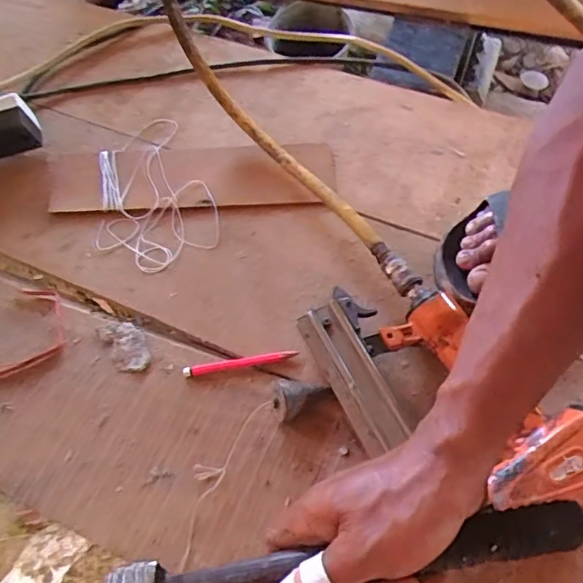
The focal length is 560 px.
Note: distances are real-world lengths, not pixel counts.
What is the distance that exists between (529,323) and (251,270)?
1.018 ft

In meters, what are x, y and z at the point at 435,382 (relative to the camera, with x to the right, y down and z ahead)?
(0.124, 0.078, 0.483)

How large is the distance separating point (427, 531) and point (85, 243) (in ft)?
1.416

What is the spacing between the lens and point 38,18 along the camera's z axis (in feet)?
2.518

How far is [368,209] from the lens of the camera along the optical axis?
0.576 m

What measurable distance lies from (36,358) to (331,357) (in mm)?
273

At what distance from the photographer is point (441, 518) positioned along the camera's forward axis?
30.2 centimetres

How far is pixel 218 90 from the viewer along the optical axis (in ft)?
1.990

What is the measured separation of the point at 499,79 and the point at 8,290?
6.048ft

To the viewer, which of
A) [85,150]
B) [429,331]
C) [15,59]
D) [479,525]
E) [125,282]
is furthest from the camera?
[15,59]

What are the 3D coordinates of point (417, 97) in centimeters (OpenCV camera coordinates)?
(14.9, -22.8, 65.8)

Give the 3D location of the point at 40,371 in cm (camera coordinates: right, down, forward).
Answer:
(-22.9, 7.3, 51.2)

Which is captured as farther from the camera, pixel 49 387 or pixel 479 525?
pixel 49 387

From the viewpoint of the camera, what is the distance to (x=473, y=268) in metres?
0.507

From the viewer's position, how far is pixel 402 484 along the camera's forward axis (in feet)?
1.007

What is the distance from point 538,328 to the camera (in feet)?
0.967

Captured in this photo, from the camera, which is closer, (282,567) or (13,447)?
(282,567)

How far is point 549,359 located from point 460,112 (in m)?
0.420

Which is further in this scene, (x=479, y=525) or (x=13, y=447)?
(x=13, y=447)

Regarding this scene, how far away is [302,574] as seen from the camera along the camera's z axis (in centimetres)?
31.2

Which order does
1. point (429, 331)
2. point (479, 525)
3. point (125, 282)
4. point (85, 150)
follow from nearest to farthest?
1. point (479, 525)
2. point (429, 331)
3. point (125, 282)
4. point (85, 150)

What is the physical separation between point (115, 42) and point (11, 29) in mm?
152

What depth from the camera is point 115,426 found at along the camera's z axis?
48.4 centimetres
